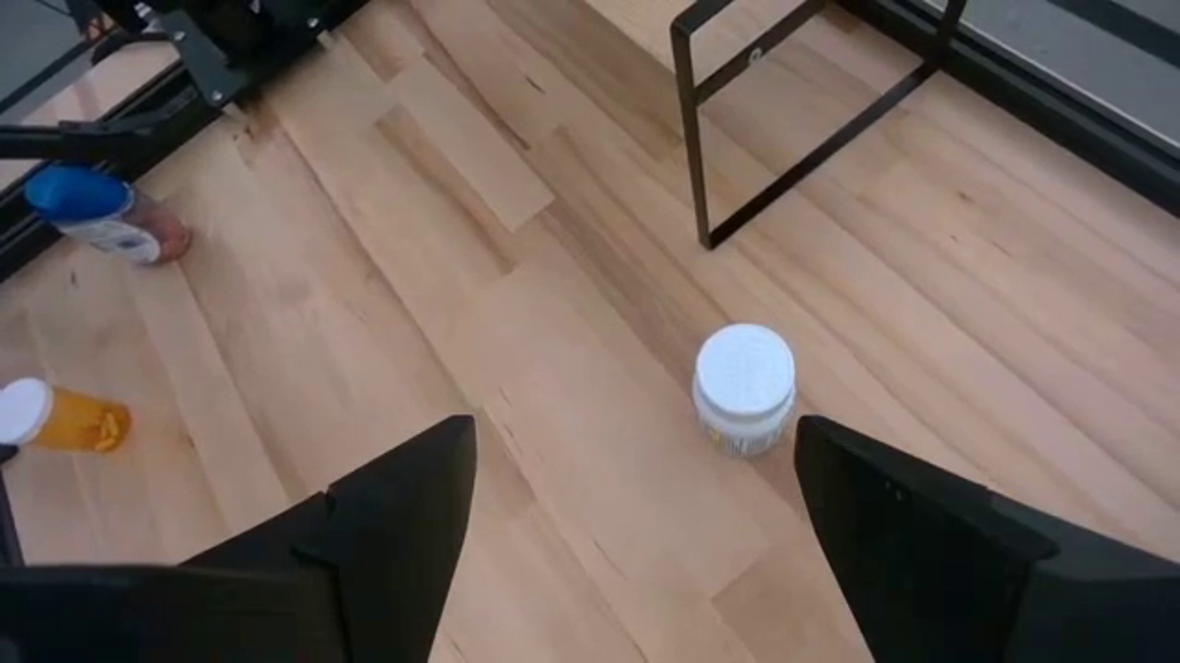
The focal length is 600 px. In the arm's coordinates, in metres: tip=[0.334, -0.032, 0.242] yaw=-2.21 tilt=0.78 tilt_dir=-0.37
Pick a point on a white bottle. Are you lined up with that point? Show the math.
White bottle: pixel (743, 380)
Where the gripper would land if it went straight down: (720, 534)
Error right in the image ~ 0.020 m
Error up in the image ~ 0.060 m
Image right, in the arm's axes = (cos(yaw), sin(yaw)) = (cos(-2.21), sin(-2.21)) = (-0.597, -0.803)
Image up, in the arm's axes = (-sin(yaw), cos(yaw)) = (0.803, -0.597)
Move = error right * image right + error up * image up = 0.020 * (-0.597, -0.803) + 0.060 * (0.803, -0.597) = (0.036, -0.052) m
Target = tip + move = (0.334, -0.032) + (0.036, -0.052) = (0.370, -0.084) m
Length of the move = sqrt(0.036**2 + (-0.052)**2) = 0.063 m
Lined up (within 0.02 m)? 0.063 >= 0.02, so no
